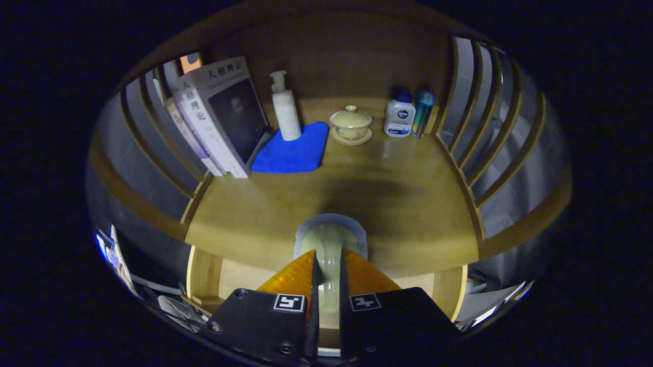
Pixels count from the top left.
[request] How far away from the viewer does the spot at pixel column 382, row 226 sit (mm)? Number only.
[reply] 222
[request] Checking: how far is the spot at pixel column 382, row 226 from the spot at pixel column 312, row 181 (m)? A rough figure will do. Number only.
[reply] 0.15
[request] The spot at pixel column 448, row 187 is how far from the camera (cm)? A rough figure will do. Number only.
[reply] 25
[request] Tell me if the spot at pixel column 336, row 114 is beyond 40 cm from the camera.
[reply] no
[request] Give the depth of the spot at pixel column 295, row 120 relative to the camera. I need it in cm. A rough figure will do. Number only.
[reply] 33
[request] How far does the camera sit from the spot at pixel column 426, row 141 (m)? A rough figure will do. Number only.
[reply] 0.34
